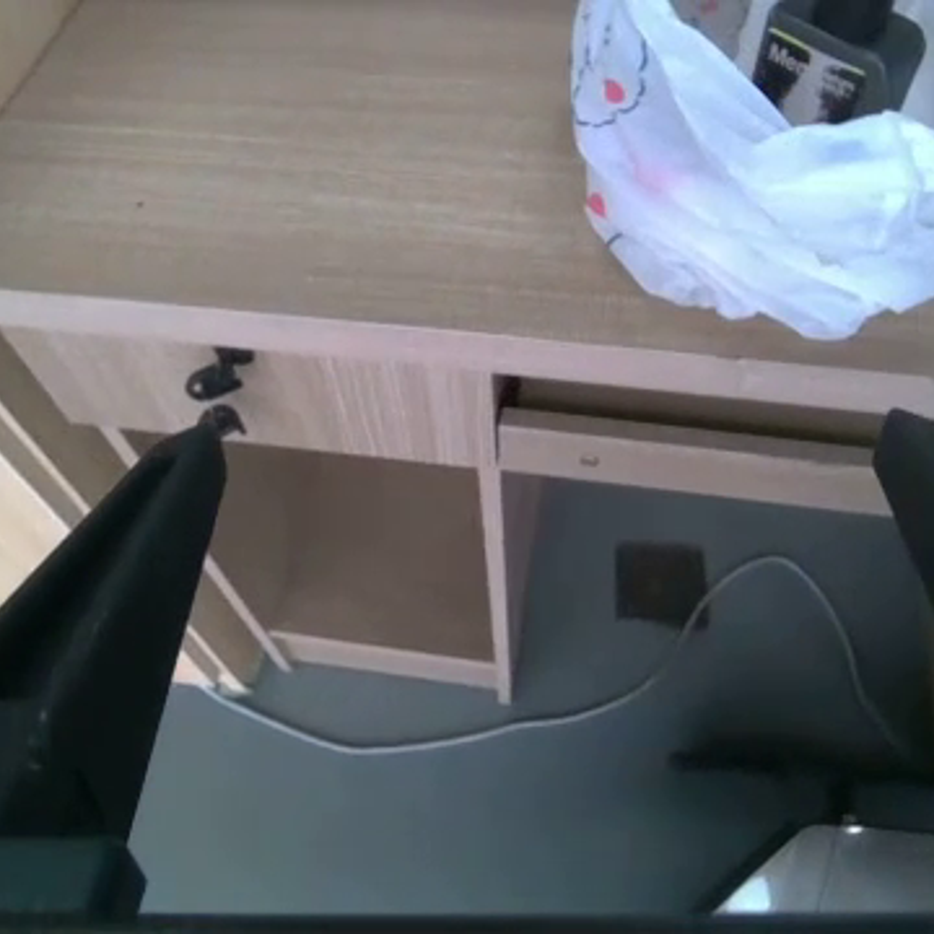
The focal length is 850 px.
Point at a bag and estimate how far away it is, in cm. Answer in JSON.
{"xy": [815, 224], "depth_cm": 29.3}
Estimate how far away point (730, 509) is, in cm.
117.2
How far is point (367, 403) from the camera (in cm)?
50.3
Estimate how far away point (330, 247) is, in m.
0.44
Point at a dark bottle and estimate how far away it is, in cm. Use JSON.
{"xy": [839, 60], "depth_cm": 36.1}
